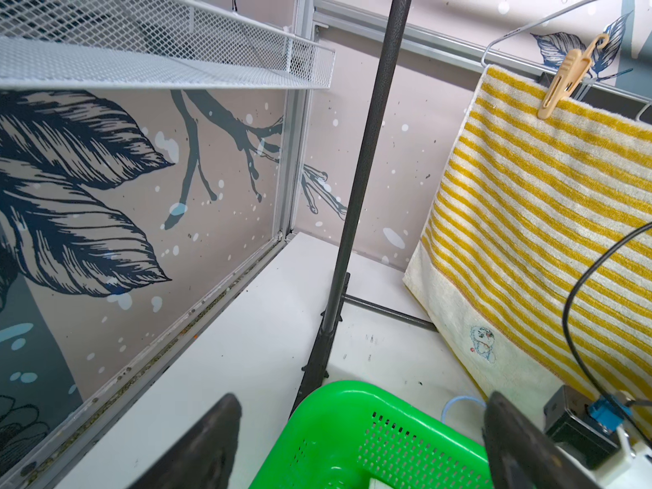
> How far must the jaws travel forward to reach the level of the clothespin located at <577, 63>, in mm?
257 millimeters forward.
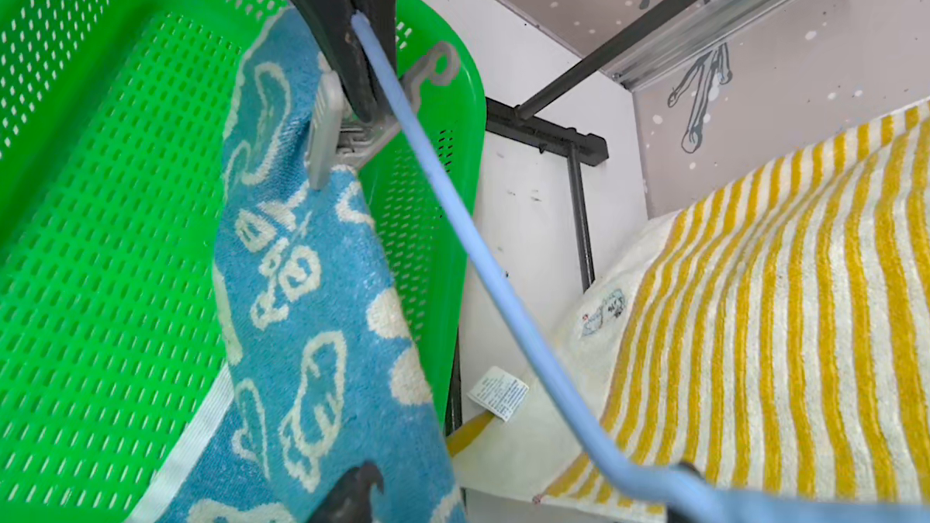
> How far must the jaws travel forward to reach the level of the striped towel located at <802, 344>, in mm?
144 millimeters forward.
